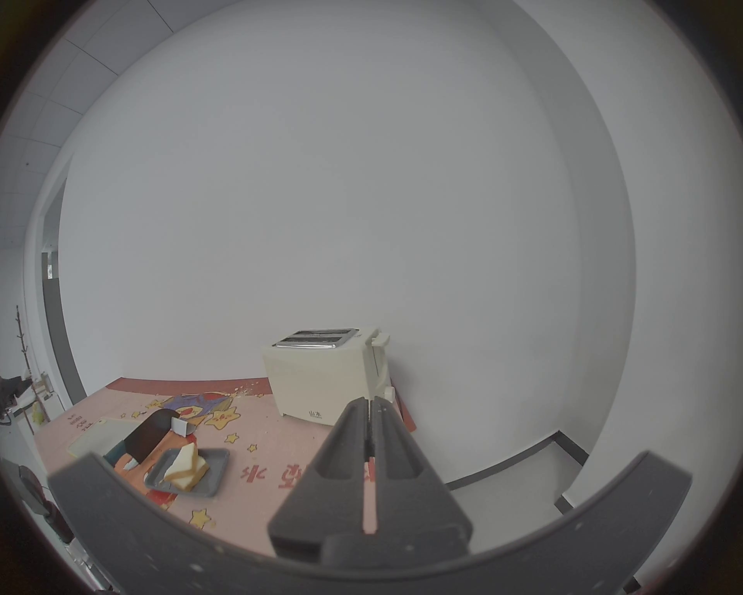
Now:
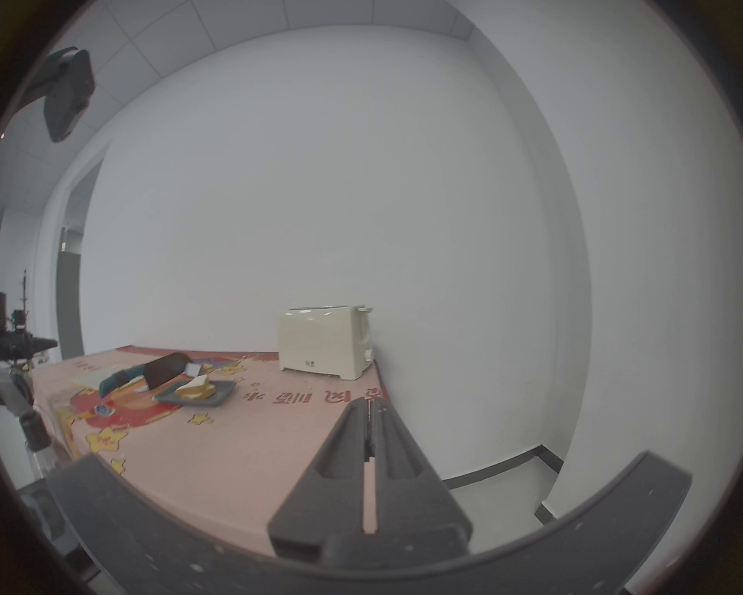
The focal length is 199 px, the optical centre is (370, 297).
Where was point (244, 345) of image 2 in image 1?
[234, 373]
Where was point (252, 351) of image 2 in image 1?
[244, 378]
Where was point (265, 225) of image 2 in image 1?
[233, 224]
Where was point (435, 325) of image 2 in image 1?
[456, 329]
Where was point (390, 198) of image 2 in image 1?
[393, 173]
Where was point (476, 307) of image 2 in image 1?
[501, 303]
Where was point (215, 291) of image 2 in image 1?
[190, 314]
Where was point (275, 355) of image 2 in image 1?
[271, 384]
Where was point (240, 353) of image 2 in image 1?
[234, 382]
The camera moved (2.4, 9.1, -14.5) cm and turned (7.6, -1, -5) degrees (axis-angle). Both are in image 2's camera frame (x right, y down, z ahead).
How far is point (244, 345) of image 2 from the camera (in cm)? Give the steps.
Match in image 1: (234, 373)
Lens distortion: too large to triangulate
Estimated depth ~ 64.6 cm
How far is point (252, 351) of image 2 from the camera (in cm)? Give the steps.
Match in image 1: (244, 378)
Lens distortion: too large to triangulate
Estimated depth ~ 64.8 cm
